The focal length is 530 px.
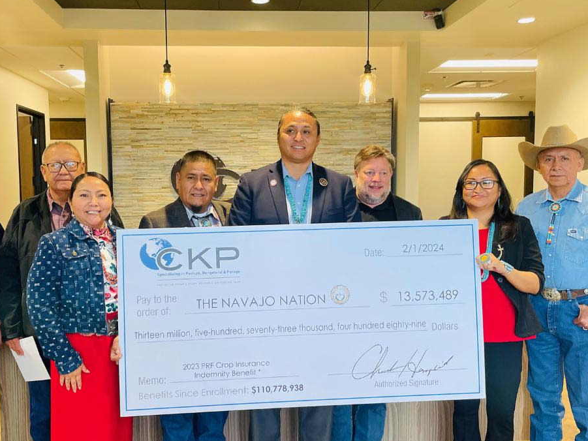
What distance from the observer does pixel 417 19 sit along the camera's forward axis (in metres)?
4.78

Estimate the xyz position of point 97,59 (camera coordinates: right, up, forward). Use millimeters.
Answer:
(-1828, 1503, 4818)

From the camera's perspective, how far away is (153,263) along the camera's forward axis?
1999mm

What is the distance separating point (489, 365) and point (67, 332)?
1.71 meters

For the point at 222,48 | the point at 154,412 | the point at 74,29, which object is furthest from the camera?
the point at 222,48

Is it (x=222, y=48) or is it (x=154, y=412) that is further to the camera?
(x=222, y=48)

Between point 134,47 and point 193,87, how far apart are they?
0.73 m

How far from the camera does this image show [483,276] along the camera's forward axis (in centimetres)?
224

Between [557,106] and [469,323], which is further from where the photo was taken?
[557,106]

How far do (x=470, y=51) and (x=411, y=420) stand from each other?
428 centimetres

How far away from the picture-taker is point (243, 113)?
5117mm

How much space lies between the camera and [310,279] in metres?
2.10

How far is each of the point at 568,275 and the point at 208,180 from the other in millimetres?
1646

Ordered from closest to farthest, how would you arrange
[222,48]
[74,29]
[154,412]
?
1. [154,412]
2. [74,29]
3. [222,48]

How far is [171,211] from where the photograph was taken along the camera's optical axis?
2352 mm

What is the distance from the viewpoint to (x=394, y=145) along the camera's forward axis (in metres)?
5.33

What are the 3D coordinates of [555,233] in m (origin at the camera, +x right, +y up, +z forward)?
(1.17, -0.06, 2.45)

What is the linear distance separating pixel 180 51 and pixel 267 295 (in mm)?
4296

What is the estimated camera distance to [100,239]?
201cm

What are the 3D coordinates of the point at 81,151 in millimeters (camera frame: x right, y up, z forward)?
(-3968, 1289, 9649)

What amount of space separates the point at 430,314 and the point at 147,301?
1125mm

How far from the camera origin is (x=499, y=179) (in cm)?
225

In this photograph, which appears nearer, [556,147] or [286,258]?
[286,258]
